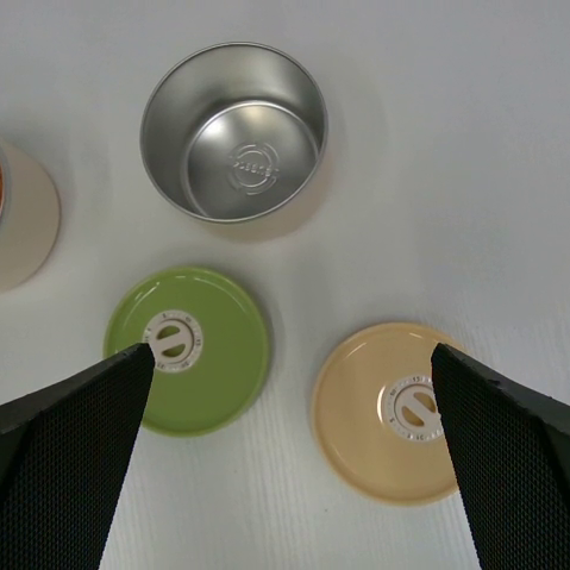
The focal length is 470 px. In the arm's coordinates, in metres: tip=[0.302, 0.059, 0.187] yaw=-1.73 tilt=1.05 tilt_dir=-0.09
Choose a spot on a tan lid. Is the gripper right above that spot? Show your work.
Tan lid: pixel (377, 430)
Spot straight below the gripper: (320, 362)
Gap right in the picture ≈ 0.037 m
Gap up in the picture ≈ -0.044 m
Picture right, in the arm's axes = (cos(yaw), sin(yaw)) = (cos(-1.73), sin(-1.73)) = (-0.159, -0.987)
Picture up, in the arm's axes = (-sin(yaw), cos(yaw)) = (0.987, -0.159)
Move = gap right * picture right + gap up * picture up = 0.037 * (-0.159, -0.987) + (-0.044) * (0.987, -0.159) = (-0.049, -0.030) m
Target = tip + move = (0.302, 0.059) + (-0.049, -0.030) = (0.253, 0.029) m
Distance to move = sqrt((-0.049)^2 + (-0.030)^2) = 0.057 m
Lined up (within 0.02 m)? 0.057 >= 0.02, so no
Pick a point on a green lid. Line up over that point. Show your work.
Green lid: pixel (202, 326)
Spot straight below the gripper: (320, 362)
Gap right in the picture ≈ -0.080 m
Gap up in the picture ≈ 0.024 m
Picture right, in the arm's axes = (cos(yaw), sin(yaw)) = (cos(-1.73), sin(-1.73)) = (-0.159, -0.987)
Picture up, in the arm's axes = (-sin(yaw), cos(yaw)) = (0.987, -0.159)
Move = gap right * picture right + gap up * picture up = -0.080 * (-0.159, -0.987) + 0.024 * (0.987, -0.159) = (0.036, 0.075) m
Target = tip + move = (0.302, 0.059) + (0.036, 0.075) = (0.338, 0.134) m
Distance to move = sqrt(0.036^2 + 0.075^2) = 0.083 m
Lined up before moving (within 0.02 m)? 0.083 >= 0.02, so no
